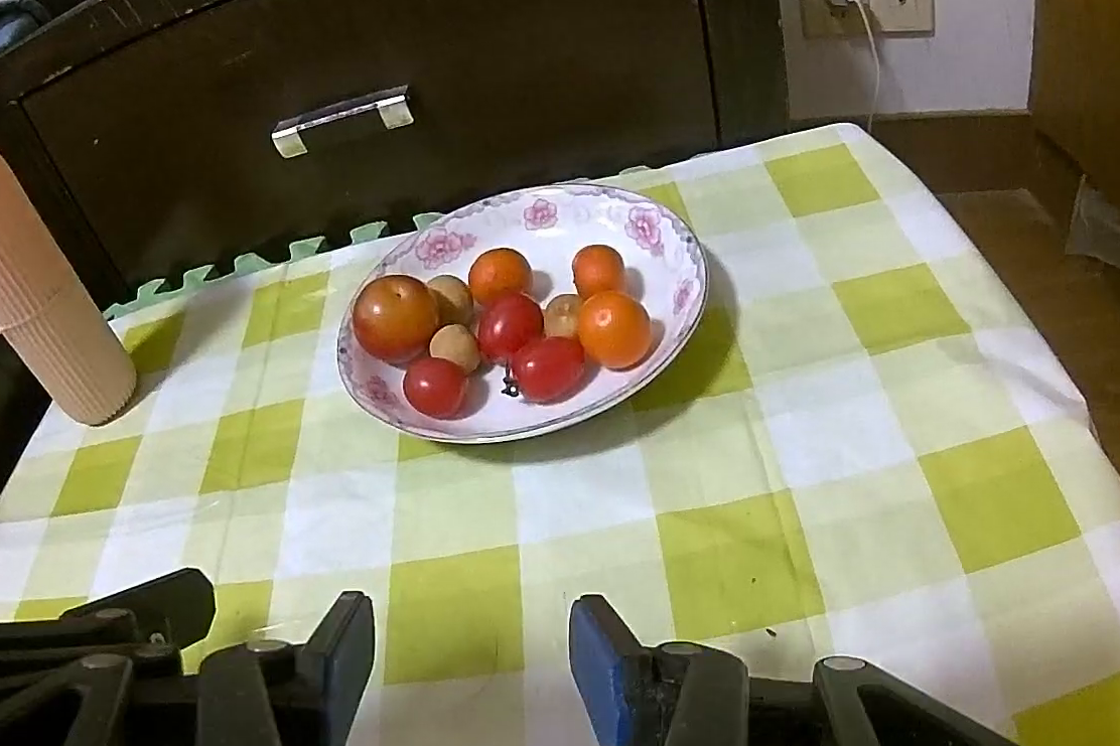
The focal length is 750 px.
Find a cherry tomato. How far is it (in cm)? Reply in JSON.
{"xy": [549, 367], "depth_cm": 32.7}
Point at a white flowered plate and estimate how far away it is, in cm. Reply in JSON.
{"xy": [554, 221], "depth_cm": 40.8}
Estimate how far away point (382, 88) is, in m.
0.426
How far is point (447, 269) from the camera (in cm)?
41.7
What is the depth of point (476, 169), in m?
0.466
